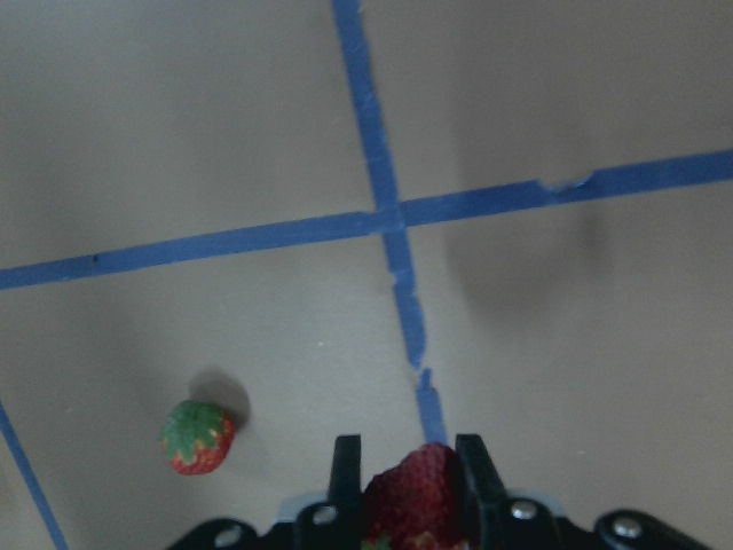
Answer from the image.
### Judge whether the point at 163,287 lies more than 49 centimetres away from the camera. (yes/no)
No

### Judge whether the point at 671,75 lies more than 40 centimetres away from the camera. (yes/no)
No

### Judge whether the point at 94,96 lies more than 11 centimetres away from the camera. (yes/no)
Yes

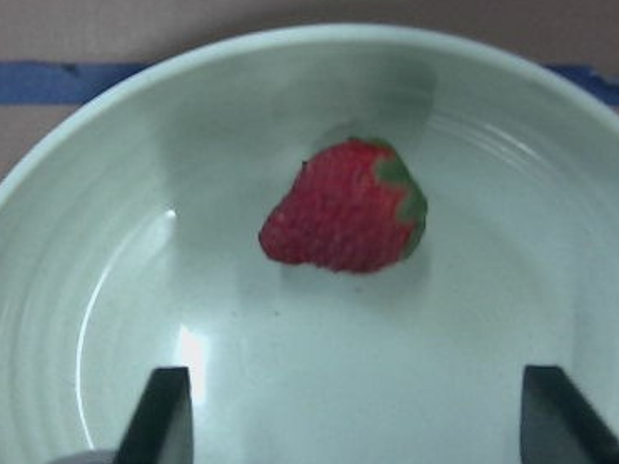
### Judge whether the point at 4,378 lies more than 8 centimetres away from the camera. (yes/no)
Yes

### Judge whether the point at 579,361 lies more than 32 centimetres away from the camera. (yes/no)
No

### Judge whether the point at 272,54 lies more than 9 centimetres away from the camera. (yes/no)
Yes

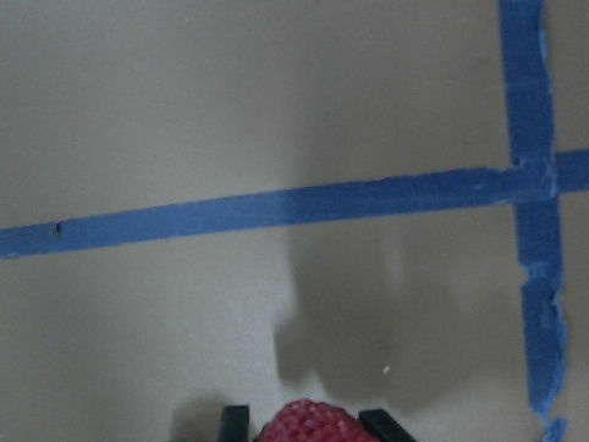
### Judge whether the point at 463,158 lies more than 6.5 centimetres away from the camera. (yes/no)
Yes

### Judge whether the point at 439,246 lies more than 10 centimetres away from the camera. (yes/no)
Yes

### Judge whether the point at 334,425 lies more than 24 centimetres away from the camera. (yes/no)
No

